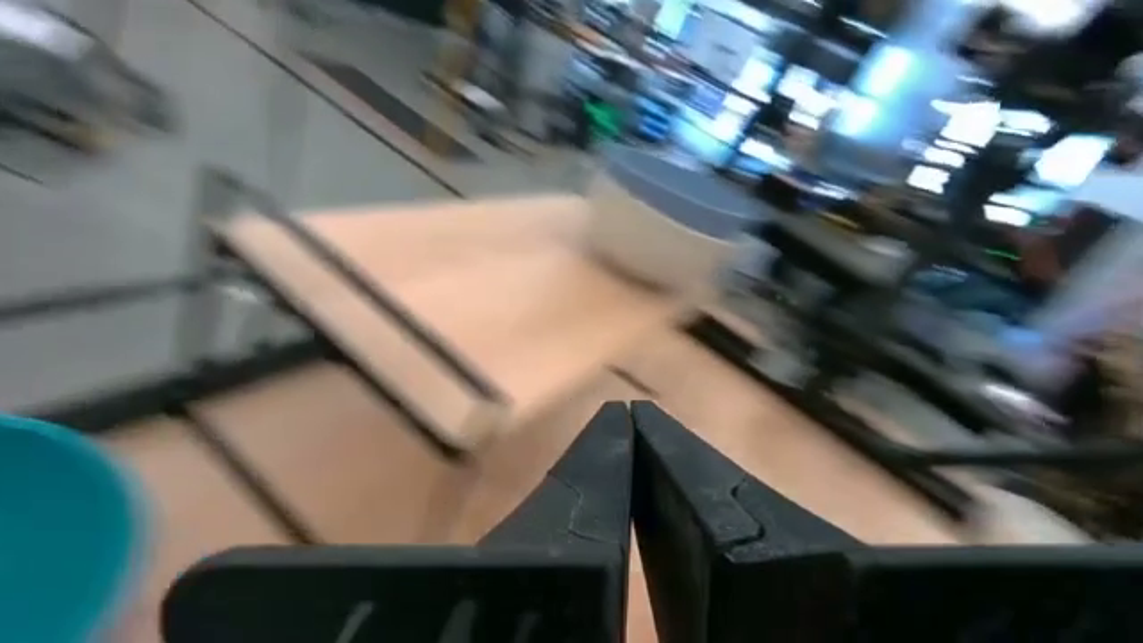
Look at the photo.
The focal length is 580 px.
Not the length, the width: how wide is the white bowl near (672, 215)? 13.5 centimetres.
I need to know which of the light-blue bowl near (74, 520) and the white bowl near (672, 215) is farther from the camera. The white bowl.
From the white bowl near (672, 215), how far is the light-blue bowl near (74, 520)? 40.1 centimetres.
